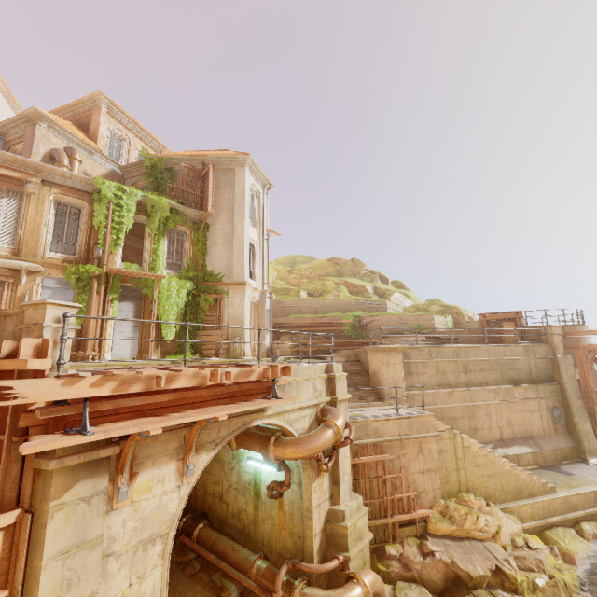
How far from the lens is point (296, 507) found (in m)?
8.34

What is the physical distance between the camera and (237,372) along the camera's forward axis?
18.8ft

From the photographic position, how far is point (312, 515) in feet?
25.9

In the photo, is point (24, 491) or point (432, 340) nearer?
point (24, 491)

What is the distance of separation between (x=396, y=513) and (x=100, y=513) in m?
9.04

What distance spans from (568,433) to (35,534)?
21811mm

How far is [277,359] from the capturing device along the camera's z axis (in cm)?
1356

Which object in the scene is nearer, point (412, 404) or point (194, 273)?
point (412, 404)

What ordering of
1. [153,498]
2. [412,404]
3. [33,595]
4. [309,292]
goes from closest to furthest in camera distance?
[33,595] < [153,498] < [412,404] < [309,292]

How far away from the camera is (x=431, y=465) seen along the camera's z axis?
1057 centimetres

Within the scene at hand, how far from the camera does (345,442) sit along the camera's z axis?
8445 mm

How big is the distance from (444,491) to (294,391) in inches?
287

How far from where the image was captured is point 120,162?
21.0 m

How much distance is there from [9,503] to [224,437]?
10.6ft

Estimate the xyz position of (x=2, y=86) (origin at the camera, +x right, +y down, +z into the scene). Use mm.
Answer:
(-22030, -15785, 22203)

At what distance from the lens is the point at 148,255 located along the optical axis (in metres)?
16.7

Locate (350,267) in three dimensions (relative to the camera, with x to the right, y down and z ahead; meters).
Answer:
(6.37, -3.84, 36.72)

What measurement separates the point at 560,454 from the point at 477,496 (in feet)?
25.7

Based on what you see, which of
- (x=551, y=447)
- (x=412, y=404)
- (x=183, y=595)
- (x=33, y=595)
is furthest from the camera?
(x=551, y=447)

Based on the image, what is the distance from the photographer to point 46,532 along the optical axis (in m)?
3.79

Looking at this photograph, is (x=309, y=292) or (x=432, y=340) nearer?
(x=432, y=340)

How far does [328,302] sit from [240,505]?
16.3m

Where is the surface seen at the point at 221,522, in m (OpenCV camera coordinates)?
(-2.62, 7.63, 10.15)
